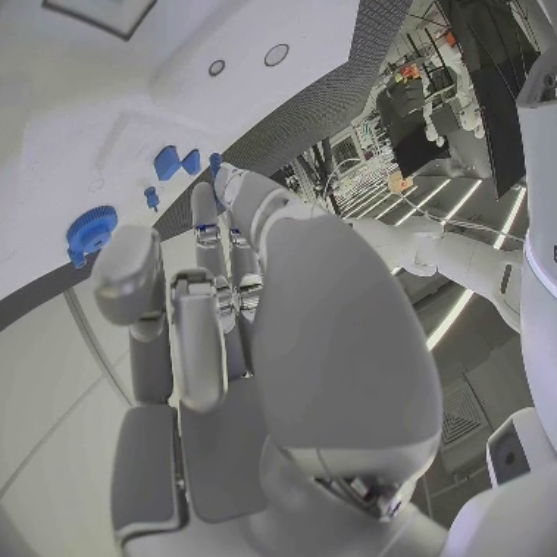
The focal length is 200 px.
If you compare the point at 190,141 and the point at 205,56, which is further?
the point at 190,141

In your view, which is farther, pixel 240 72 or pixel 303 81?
pixel 303 81

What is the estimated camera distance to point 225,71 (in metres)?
0.106

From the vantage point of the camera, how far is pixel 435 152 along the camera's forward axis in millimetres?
2023

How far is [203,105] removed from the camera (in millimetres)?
128

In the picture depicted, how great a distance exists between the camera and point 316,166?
680 mm

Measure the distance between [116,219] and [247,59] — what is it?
19.2 cm

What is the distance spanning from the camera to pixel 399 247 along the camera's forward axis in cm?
37.8

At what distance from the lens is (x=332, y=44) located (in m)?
0.129

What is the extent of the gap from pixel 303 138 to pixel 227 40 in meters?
0.369

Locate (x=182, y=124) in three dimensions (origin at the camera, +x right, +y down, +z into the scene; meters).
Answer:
(-0.081, -0.101, 0.134)

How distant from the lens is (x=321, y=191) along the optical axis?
0.690m

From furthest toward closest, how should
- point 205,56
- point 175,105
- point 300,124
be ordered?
point 300,124, point 175,105, point 205,56

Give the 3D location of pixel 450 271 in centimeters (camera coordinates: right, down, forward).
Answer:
(38.8, -0.4, 34.9)

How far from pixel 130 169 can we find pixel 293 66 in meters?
0.168

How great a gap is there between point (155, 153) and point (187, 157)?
43 mm

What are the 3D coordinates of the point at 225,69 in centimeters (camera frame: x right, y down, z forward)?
(-3.8, -11.6, 10.5)

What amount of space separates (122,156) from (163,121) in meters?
0.042

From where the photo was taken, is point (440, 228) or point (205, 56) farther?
point (440, 228)

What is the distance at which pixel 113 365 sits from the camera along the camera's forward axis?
0.777 metres

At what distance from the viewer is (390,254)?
1.233 ft

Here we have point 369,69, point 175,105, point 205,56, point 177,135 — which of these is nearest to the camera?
point 205,56

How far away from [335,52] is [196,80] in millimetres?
145
